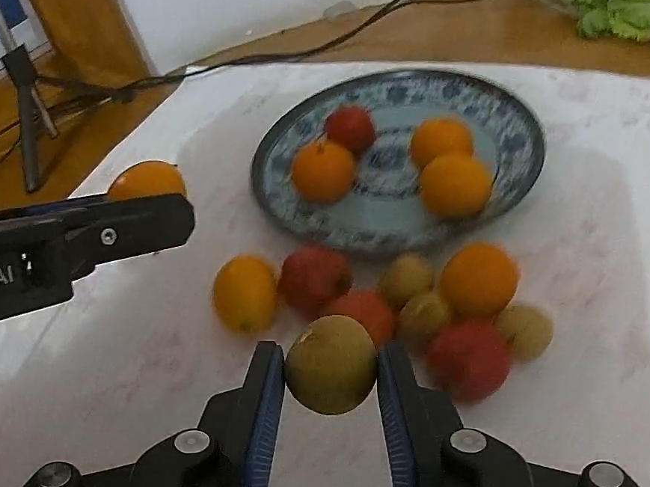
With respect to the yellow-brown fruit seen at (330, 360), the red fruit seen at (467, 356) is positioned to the right in the frame.
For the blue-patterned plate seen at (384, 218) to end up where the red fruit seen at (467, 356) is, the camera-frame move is 0.021 metres right, 0.053 metres down and 0.088 metres back.
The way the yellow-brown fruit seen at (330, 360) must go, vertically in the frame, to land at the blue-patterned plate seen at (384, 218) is up.
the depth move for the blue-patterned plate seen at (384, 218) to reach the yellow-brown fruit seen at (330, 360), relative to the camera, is closer
